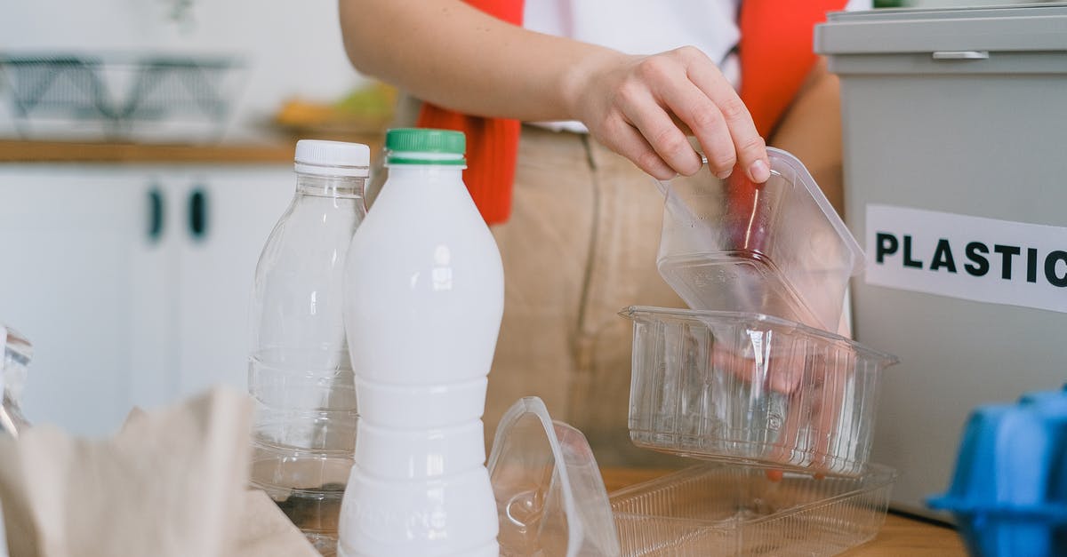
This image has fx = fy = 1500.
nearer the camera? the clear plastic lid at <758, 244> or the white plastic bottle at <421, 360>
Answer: white plastic bottle
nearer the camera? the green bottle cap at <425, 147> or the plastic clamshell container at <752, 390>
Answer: green bottle cap
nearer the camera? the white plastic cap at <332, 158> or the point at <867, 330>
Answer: white plastic cap at <332, 158>
